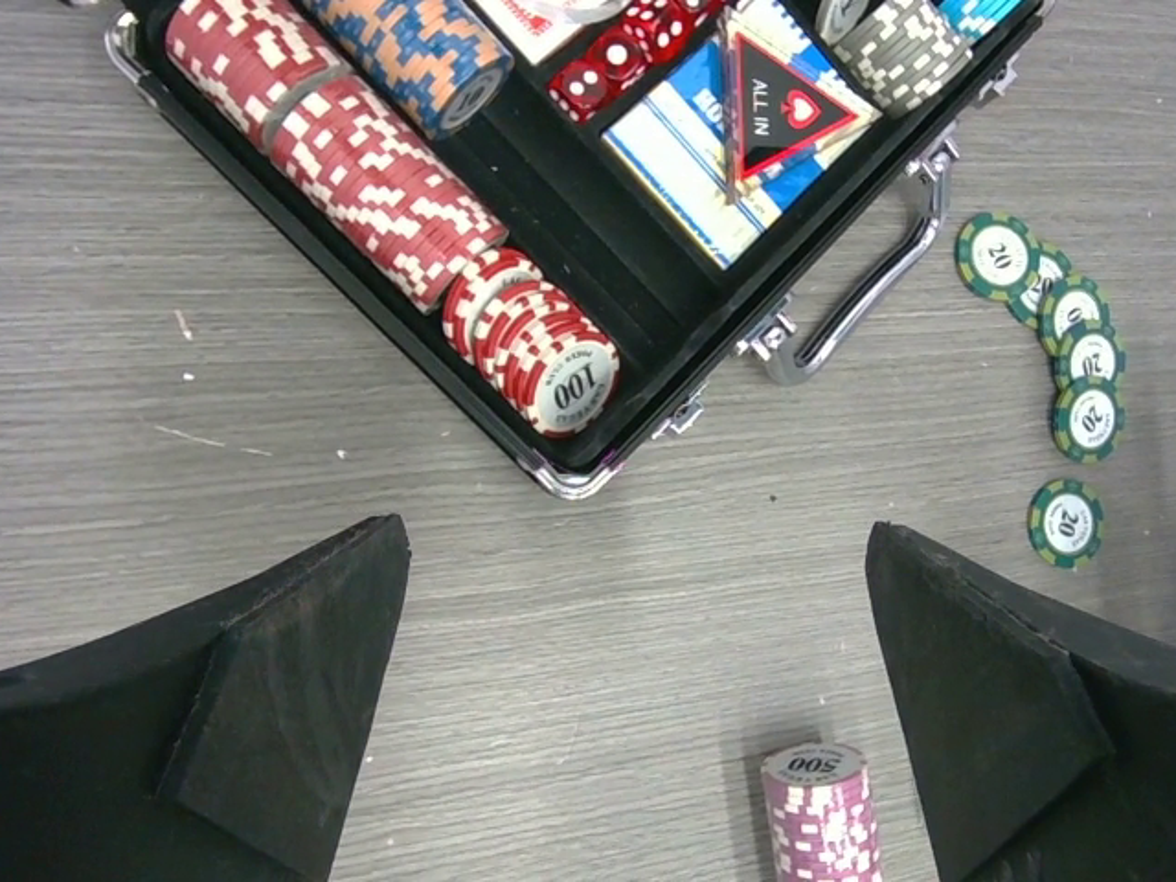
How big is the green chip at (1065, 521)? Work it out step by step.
Real size: about 3.9 cm
Edge pixels: (1062, 566), (1068, 480)
Size in pixels = sqrt((1068 - 1062)^2 + (566 - 480)^2) = 86 px
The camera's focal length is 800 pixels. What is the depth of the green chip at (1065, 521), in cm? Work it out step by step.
Distance from the camera = focal length * real size / size in pixels = 800 * 3.9 / 86 = 36.3 cm
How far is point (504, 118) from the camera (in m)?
0.290
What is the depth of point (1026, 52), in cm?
36.6
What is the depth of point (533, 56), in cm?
27.9
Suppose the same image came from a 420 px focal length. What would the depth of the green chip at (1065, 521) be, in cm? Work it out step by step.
Distance from the camera = focal length * real size / size in pixels = 420 * 3.9 / 86 = 19.0 cm
